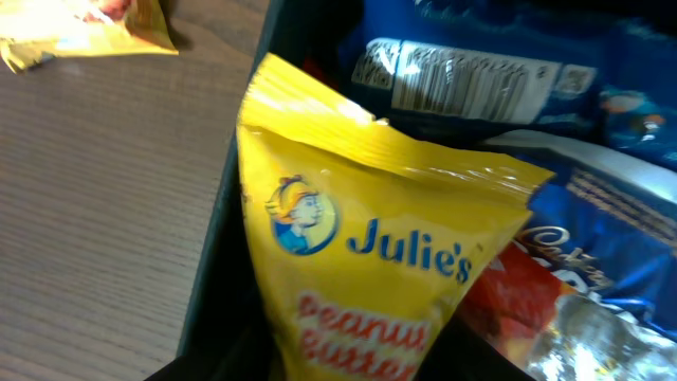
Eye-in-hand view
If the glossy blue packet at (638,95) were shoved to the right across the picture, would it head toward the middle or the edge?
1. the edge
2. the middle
1
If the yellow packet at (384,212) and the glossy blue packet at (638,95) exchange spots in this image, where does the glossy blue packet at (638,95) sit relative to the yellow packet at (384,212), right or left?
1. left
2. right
1
